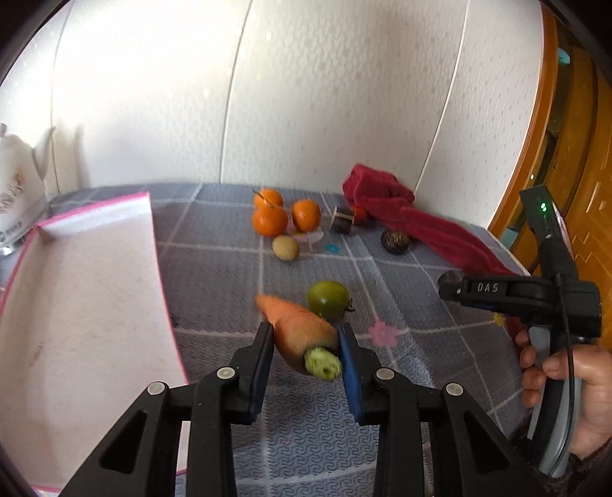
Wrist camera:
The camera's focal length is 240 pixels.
1. If the tapered orange carrot and the round green tomato at [328, 299] were towed in a line straight toward the camera, would the round green tomato at [328, 299] be in front?
(A) yes
(B) no
B
2. If the tapered orange carrot were put where the round green tomato at [328, 299] is and the round green tomato at [328, 299] where the tapered orange carrot is, would the round green tomato at [328, 299] be moving toward the camera?
(A) yes
(B) no
A
